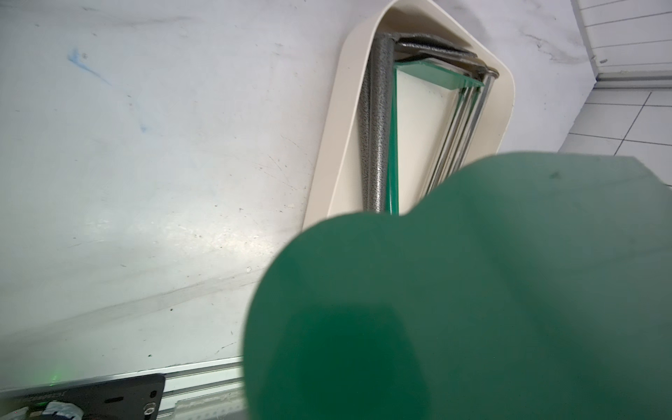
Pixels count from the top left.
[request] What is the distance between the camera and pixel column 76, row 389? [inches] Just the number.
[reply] 9.3
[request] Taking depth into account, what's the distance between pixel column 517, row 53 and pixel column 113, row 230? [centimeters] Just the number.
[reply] 60.8
